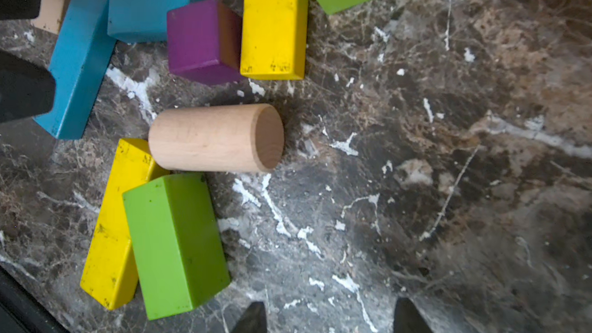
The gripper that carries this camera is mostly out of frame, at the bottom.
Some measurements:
fingertip advance needed to reach the purple cube seen at (204, 27) - 8.4 cm.
lateral correction for the wooden cylinder - Left.
side offset from the gripper to the purple cube seen at (204, 27) - 5.9 cm to the left.
the wooden cylinder range from camera - 13.3 cm.
